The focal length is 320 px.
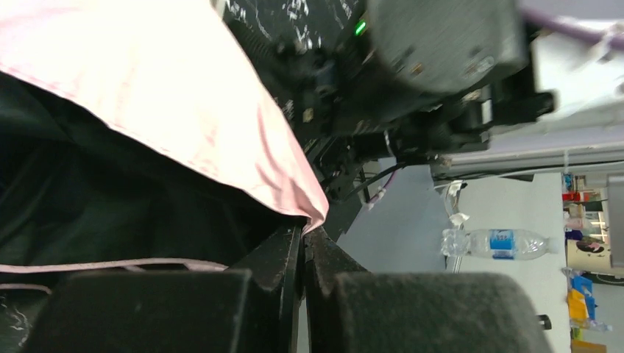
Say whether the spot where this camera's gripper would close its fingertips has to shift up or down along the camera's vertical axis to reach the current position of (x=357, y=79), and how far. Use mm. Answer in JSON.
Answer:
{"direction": "up", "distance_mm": 61}

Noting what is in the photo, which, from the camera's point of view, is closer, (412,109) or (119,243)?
(412,109)

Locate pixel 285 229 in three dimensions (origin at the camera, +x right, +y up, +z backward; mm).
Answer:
(-8, -18, -118)

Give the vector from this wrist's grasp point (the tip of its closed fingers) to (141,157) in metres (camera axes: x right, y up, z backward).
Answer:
(-0.095, 0.031, -0.038)

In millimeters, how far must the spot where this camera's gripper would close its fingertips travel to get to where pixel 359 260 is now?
341

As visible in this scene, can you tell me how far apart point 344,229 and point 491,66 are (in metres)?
0.34

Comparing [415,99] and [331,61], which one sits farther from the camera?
[331,61]

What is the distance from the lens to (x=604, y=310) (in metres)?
2.08

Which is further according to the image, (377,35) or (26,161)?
(26,161)

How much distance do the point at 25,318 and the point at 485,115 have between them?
299 mm

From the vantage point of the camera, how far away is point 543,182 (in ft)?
8.80

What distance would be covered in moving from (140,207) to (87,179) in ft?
0.11

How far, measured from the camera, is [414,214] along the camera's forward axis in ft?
2.08

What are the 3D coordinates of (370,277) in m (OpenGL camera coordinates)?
(0.007, -0.010, -0.033)

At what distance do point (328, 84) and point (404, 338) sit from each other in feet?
0.51

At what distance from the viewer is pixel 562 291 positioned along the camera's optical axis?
215.4 cm

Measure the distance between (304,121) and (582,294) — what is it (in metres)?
2.84

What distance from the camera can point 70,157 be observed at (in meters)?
0.19

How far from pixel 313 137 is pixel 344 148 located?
0.25 metres

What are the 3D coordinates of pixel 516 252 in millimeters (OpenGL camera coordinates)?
(435, -151, -653)

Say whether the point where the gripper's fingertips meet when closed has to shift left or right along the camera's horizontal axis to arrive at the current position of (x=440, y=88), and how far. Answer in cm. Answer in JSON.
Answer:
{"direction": "right", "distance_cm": 5.1}

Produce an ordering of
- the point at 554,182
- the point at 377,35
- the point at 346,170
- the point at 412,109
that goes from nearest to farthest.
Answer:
the point at 377,35 < the point at 412,109 < the point at 346,170 < the point at 554,182

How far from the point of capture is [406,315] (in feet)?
0.10

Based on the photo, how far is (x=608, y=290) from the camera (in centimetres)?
212.2

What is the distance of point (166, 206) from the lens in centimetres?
21.3

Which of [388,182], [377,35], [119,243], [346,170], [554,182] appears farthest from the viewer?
[554,182]

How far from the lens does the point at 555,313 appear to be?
6.937 feet
